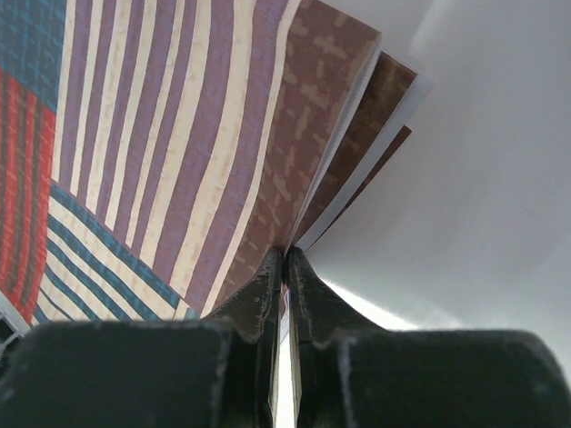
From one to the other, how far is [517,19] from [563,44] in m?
0.01

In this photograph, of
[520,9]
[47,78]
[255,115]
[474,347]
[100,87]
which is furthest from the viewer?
[47,78]

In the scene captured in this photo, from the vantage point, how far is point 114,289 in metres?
0.23

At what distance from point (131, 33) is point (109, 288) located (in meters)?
0.15

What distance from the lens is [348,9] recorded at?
11.5 centimetres

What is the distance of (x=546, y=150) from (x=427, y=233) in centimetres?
4.1

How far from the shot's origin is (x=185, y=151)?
0.17m

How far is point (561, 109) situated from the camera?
9.4cm

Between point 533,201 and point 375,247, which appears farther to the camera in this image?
point 375,247

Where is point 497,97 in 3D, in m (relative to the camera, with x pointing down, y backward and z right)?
(-0.034, -0.100, 0.061)

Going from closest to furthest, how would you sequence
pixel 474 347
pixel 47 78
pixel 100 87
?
pixel 474 347 → pixel 100 87 → pixel 47 78

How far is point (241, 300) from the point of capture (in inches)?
3.55

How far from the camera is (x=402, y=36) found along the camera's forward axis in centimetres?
10.9

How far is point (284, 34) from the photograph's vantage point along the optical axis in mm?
125

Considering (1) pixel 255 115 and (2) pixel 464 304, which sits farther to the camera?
(1) pixel 255 115

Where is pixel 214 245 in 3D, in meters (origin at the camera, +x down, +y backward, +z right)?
(0.015, -0.173, -0.035)

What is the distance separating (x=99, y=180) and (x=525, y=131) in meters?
0.21

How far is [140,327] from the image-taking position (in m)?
0.04

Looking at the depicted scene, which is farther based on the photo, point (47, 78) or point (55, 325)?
point (47, 78)

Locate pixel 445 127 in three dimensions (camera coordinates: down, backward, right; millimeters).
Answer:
(-27, -109, 50)

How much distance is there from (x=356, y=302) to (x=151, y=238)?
117mm

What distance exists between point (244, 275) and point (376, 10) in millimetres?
119

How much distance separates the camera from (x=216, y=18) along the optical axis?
0.455 feet
